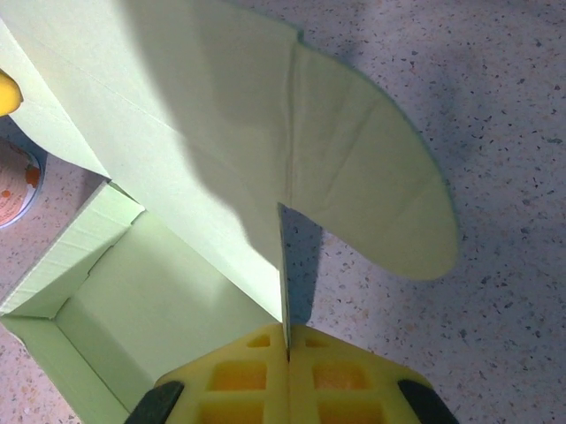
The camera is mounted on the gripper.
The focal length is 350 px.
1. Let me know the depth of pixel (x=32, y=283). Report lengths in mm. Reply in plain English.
From the lens, pixel (x=32, y=283) is about 211mm away.
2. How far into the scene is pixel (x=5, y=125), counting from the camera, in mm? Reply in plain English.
From the lens, pixel (x=5, y=125) is about 328mm away.
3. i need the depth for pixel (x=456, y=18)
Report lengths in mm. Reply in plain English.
The camera depth at pixel (x=456, y=18) is 251mm.
